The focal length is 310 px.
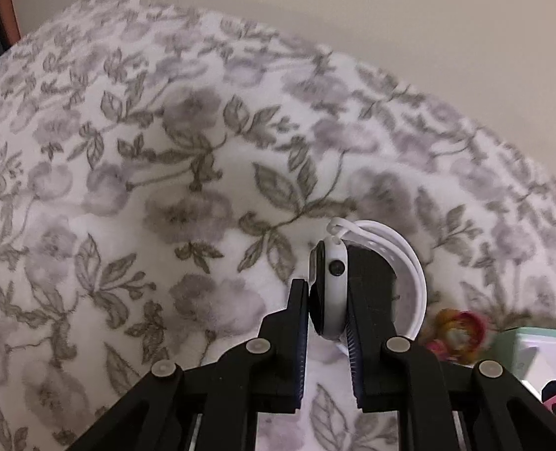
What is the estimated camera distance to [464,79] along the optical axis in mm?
299

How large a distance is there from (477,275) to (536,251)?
0.104 m

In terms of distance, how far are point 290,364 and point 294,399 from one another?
1.1 cm

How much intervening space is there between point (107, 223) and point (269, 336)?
7.89 inches

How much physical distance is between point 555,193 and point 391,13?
1.087 feet

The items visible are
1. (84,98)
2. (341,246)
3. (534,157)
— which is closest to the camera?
(341,246)

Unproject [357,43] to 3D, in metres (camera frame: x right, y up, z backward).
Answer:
(0.097, 0.239, -0.337)

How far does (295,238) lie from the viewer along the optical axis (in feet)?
0.773

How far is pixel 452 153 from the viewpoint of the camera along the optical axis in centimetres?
29.1

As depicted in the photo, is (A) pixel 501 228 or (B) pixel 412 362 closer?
(B) pixel 412 362

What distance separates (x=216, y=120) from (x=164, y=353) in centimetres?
21.2

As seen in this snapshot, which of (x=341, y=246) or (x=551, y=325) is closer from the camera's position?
(x=341, y=246)

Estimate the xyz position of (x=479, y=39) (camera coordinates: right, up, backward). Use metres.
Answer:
(0.232, 0.223, -0.252)

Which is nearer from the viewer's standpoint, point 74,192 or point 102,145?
point 74,192

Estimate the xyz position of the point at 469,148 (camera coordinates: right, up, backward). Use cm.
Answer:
(22.2, 9.0, -29.8)

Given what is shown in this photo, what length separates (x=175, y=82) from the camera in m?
0.301

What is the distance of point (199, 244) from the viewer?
0.227m

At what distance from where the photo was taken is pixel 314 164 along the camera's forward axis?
266 mm

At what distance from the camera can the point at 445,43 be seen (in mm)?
280

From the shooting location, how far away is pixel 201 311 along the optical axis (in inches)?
8.12

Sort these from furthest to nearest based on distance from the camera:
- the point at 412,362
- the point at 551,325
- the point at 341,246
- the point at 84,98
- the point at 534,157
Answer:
1. the point at 534,157
2. the point at 84,98
3. the point at 551,325
4. the point at 341,246
5. the point at 412,362

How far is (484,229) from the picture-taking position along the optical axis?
0.827 feet
